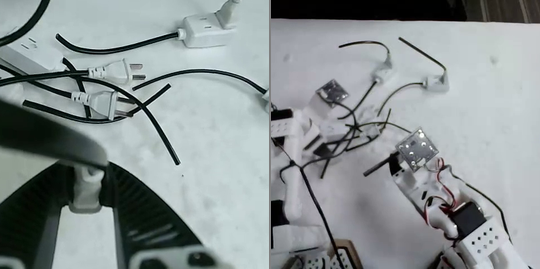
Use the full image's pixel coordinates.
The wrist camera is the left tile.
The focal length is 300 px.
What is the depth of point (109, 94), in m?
0.26
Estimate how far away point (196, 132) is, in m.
0.26
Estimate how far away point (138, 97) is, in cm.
27.2
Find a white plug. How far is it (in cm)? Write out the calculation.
Position in the image: (85, 190)
Opposite edges: (74, 188), (100, 192)
Apparent size = √((100 − 74)² + (192 − 188)²) = 26 px
Real size ≈ 1.1 cm
Distance from the camera = focal length × real size / apparent size = 300 × 1.1 / 26 = 12.7 cm
